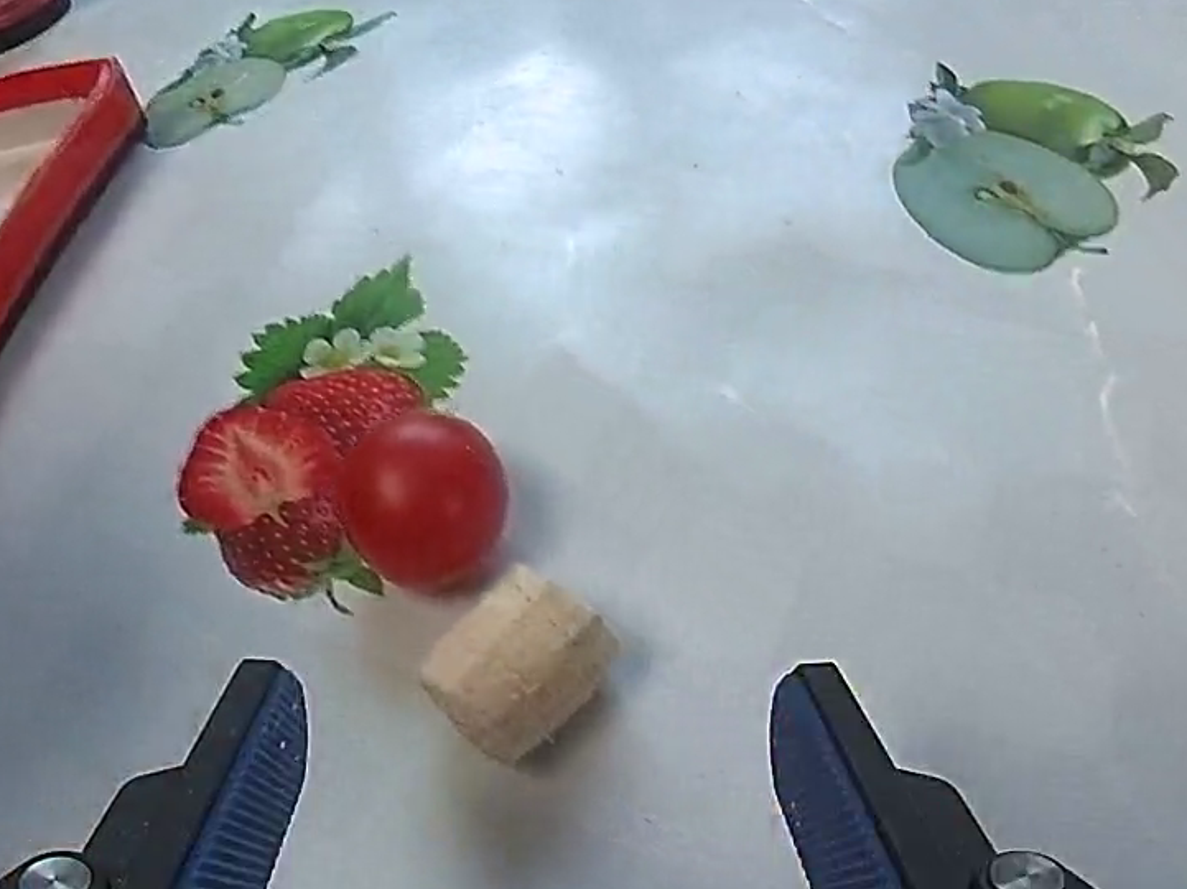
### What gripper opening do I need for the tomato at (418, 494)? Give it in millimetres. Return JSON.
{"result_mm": 32}

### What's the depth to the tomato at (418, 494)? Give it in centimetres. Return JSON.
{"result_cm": 17.7}

